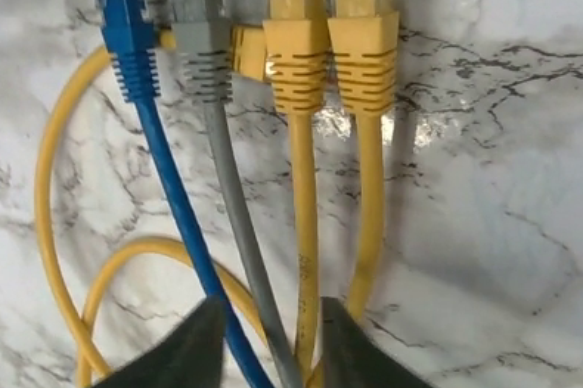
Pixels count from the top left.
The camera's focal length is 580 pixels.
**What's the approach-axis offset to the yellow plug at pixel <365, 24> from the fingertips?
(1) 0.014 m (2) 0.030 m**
(2)

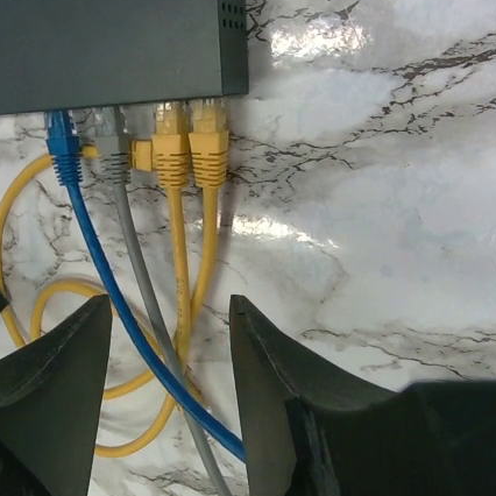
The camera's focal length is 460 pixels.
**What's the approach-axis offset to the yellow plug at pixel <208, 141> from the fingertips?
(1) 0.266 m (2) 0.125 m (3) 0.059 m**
(3)

